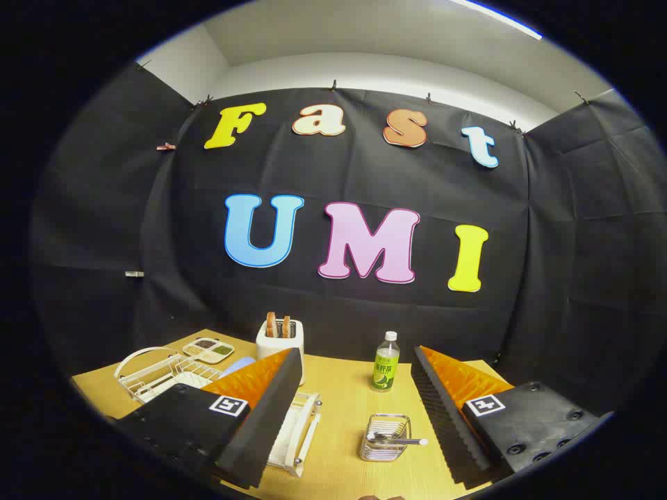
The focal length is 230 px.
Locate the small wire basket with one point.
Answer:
[385,437]

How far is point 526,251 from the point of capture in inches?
29.80

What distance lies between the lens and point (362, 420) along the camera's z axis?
1.199 ft

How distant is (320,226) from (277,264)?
0.217m

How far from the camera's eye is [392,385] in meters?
0.520

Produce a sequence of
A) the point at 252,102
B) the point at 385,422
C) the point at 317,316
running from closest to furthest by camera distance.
the point at 385,422 → the point at 317,316 → the point at 252,102

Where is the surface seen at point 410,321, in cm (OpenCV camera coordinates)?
(27.7, 30.0, 76.3)

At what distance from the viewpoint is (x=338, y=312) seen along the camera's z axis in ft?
2.553

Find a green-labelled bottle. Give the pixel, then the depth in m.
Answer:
(386,362), 0.476 m

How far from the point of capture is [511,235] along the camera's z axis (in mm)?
767

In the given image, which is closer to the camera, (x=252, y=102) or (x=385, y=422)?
(x=385, y=422)

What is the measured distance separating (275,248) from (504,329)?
1.055m

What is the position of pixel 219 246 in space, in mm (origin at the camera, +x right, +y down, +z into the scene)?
(-454, -18, 822)

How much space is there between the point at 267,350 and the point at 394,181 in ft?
2.505

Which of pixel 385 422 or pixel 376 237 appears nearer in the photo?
pixel 385 422

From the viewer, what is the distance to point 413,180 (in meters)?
0.803

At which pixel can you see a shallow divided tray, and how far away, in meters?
(208, 350), 0.603 meters

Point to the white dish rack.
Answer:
[297,434]

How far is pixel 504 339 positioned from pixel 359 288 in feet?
2.535

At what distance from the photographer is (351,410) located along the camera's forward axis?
1.343 ft

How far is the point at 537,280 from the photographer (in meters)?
0.684

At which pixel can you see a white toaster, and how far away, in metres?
(278,344), 0.488 metres
